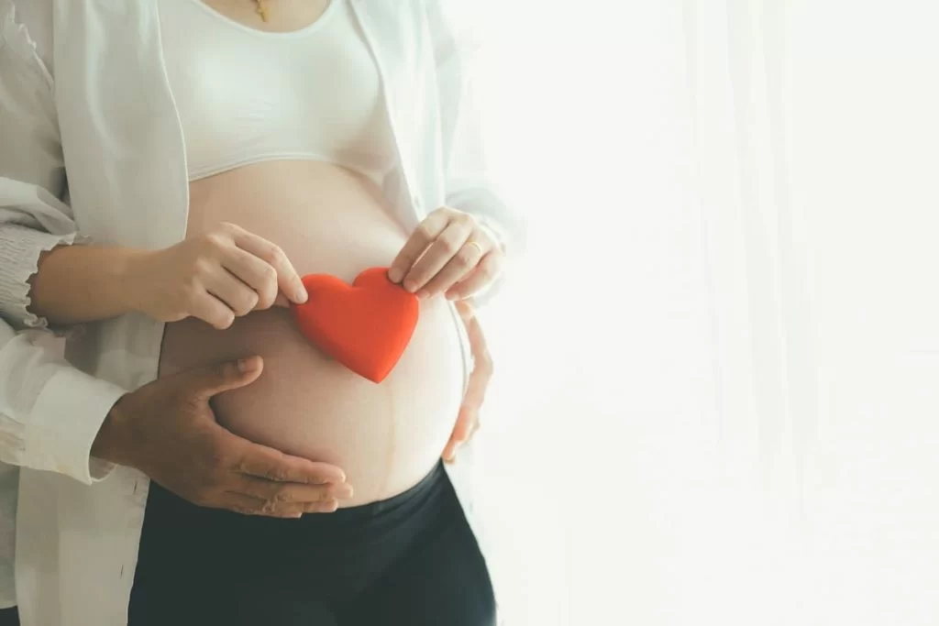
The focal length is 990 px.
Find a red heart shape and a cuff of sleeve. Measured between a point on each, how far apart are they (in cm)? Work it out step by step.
Red heart shape: at (359, 320), depth ≈ 75.6 cm
Cuff of sleeve: at (71, 424), depth ≈ 75.1 cm
Gap in the image plane ≈ 23.1 cm
Depth gap = 75.6 − 75.1 = 0.5 cm
Straight-line distance = √(gap in the image plane² + depth gap²) = √(23.1² + 0.5²) = 23.1 cm
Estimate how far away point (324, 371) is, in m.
0.767
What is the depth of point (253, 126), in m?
0.857
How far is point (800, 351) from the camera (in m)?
1.092
